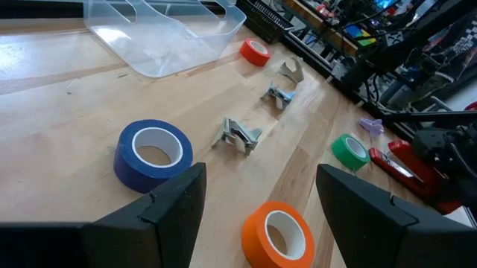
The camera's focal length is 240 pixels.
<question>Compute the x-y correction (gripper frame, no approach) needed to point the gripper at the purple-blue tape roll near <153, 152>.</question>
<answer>left by 9.2 centimetres, down by 3.7 centimetres</answer>
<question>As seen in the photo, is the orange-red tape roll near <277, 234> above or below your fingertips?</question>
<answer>below</answer>
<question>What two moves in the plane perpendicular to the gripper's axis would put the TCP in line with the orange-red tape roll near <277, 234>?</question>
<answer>right by 2.6 centimetres, down by 11.5 centimetres</answer>
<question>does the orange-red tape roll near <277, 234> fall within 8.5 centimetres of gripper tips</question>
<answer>nope</answer>
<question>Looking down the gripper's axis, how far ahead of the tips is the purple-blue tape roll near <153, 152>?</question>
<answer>11.0 centimetres</answer>
